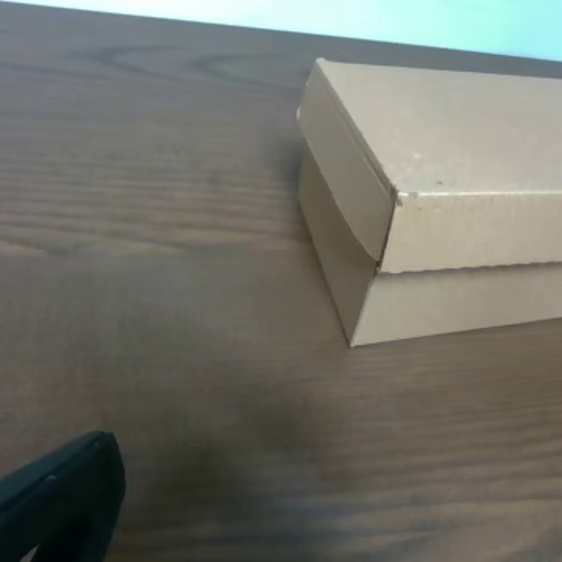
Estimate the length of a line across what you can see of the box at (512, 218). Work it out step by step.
Actual size ≈ 15.4 cm
Edge pixels: (510, 76), (515, 321)
Size in the image = sqrt((515 - 510)^2 + (321 - 76)^2) = 245 px
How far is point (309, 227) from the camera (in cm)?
33.9
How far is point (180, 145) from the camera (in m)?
0.379
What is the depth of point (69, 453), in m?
0.081
